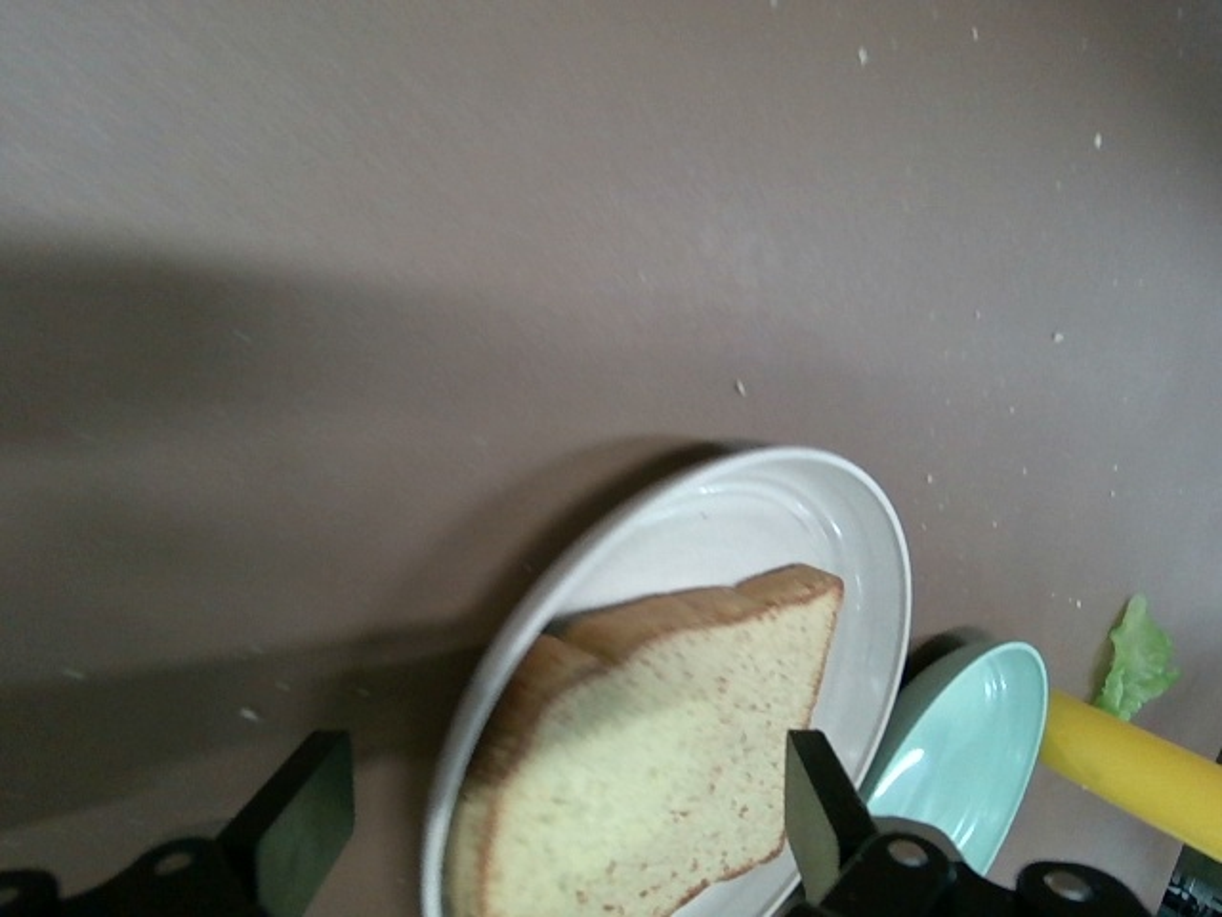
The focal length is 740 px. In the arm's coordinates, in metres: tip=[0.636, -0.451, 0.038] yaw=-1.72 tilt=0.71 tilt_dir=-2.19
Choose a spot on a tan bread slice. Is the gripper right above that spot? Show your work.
Tan bread slice: pixel (625, 784)
Going straight down, the gripper lands at: (518, 693)
Error right in the image ≈ 0.032 m
Error up in the image ≈ -0.049 m
Image right, in the arm's axes = (cos(yaw), sin(yaw)) = (cos(-1.72), sin(-1.72)) = (-0.149, -0.989)
Image up, in the arm's axes = (-sin(yaw), cos(yaw)) = (0.989, -0.149)
Move = error right × image right + error up × image up = 0.032 × (-0.149, -0.989) + (-0.049) × (0.989, -0.149) = (-0.053, -0.024) m
New position = tip + move = (0.636, -0.451) + (-0.053, -0.024) = (0.583, -0.475) m
Distance to move = √((-0.053)² + (-0.024)²) = 0.058 m
Lined up (within 0.02 m)? 0.058 ≥ 0.02, so no
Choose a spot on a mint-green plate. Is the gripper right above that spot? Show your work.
Mint-green plate: pixel (951, 765)
Going straight down, the gripper lands at: (518, 693)
Error right in the image ≈ 0.273 m
Error up in the image ≈ -0.199 m
Image right, in the arm's axes = (cos(yaw), sin(yaw)) = (cos(-1.72), sin(-1.72)) = (-0.149, -0.989)
Image up, in the arm's axes = (-sin(yaw), cos(yaw)) = (0.989, -0.149)
Move = error right × image right + error up × image up = 0.273 × (-0.149, -0.989) + (-0.199) × (0.989, -0.149) = (-0.237, -0.240) m
New position = tip + move = (0.636, -0.451) + (-0.237, -0.240) = (0.399, -0.691) m
Distance to move = √((-0.237)² + (-0.240)²) = 0.337 m
Lined up (within 0.02 m)? 0.337 ≥ 0.02, so no
